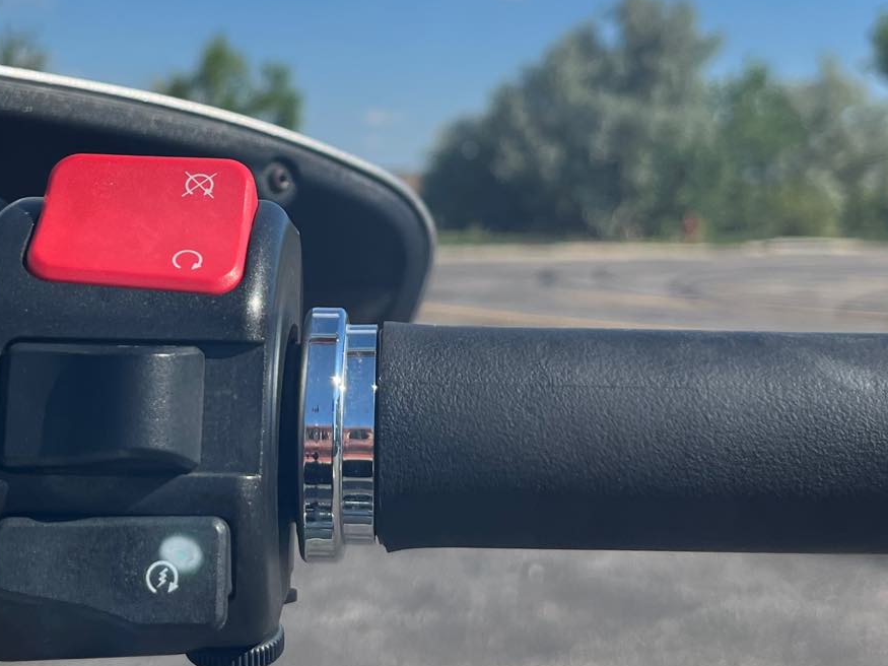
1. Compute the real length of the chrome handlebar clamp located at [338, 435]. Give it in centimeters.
In real life, the chrome handlebar clamp located at [338, 435] is about 4.1 centimeters long.
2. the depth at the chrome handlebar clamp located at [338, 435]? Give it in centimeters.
Seen from the camera, the chrome handlebar clamp located at [338, 435] lies at a depth of 26.4 centimeters.
